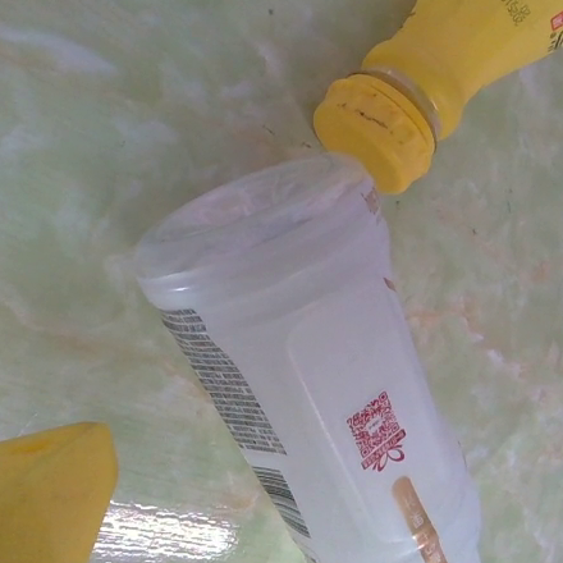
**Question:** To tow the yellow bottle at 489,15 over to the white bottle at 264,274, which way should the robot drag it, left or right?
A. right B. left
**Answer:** B

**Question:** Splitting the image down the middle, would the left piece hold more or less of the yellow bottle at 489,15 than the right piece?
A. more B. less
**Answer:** B

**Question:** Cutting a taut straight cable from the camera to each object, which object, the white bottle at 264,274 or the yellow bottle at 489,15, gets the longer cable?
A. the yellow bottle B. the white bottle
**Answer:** A

